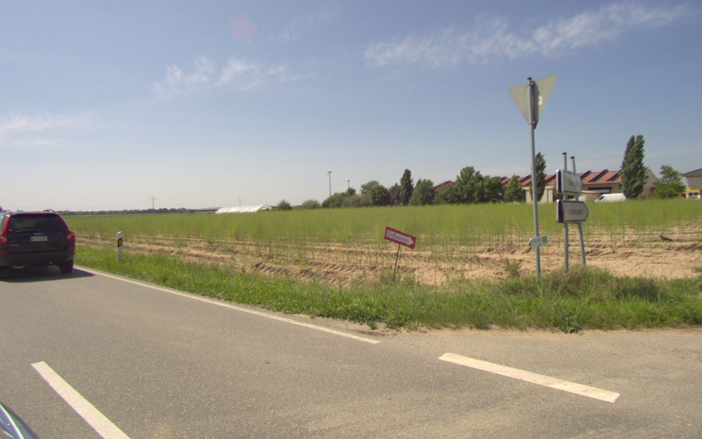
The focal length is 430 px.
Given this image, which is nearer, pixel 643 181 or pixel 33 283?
pixel 33 283

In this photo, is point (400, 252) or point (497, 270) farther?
point (400, 252)

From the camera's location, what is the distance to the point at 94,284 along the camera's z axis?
33.7ft

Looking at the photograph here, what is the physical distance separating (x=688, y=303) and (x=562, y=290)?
173 cm

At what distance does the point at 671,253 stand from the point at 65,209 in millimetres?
15453

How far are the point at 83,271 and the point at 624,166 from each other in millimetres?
86951

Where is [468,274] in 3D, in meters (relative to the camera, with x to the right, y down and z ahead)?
(2.81, 1.29, 10.22)

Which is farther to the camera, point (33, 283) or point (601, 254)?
point (601, 254)

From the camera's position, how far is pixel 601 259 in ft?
38.3

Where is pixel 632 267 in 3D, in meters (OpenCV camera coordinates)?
(6.30, 1.04, 9.55)

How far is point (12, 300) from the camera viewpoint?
27.4ft

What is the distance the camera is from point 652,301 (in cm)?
615

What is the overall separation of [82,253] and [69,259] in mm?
331

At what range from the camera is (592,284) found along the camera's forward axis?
272 inches

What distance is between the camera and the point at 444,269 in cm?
1266

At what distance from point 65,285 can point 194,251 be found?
34.1 feet

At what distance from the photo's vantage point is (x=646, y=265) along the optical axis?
9528mm

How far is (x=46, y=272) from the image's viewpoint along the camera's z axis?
10.1 metres

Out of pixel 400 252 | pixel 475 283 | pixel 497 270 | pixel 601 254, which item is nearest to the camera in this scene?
pixel 475 283

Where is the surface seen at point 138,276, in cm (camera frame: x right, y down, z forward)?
(-541, 142, 1102)

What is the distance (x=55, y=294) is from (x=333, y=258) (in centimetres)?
916

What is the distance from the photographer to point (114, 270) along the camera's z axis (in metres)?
12.3

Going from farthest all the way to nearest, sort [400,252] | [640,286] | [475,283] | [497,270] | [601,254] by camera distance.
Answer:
[400,252], [601,254], [497,270], [475,283], [640,286]
